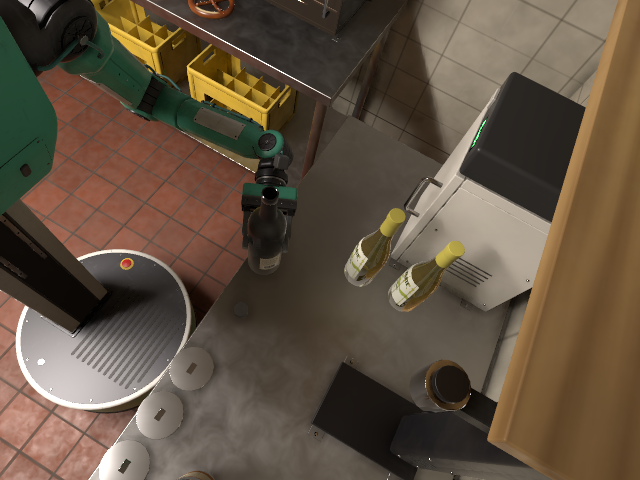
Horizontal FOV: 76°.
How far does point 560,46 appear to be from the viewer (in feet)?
4.600

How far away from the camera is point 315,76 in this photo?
1263 mm

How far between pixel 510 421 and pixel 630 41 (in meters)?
0.458

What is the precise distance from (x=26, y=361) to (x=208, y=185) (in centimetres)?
106.2

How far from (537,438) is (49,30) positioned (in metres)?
0.709

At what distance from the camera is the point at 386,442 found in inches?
32.74

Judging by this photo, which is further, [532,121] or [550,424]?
[532,121]

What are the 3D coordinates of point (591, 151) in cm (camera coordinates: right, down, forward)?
(24.9, -8.1, 37.5)

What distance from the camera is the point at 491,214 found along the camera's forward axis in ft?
2.422

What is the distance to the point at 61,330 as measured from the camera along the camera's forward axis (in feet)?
4.634

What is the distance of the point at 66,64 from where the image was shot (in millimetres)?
659

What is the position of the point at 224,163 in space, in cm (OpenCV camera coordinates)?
(-49.9, -39.9, 213.7)

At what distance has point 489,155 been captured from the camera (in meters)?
0.643

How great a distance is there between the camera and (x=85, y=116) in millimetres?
2124

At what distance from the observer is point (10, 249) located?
95.6 centimetres

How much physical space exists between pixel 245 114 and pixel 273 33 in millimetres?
496

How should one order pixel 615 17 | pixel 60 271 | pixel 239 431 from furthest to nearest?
pixel 60 271, pixel 239 431, pixel 615 17

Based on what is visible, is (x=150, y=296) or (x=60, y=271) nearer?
(x=60, y=271)

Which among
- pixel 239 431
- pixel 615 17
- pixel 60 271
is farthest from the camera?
pixel 60 271

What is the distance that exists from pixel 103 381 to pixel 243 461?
82.2cm

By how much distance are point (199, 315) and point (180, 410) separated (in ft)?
3.306

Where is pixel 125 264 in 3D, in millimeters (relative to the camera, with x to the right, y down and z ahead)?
(-733, 92, 1543)

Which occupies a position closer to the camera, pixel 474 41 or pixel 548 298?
pixel 548 298
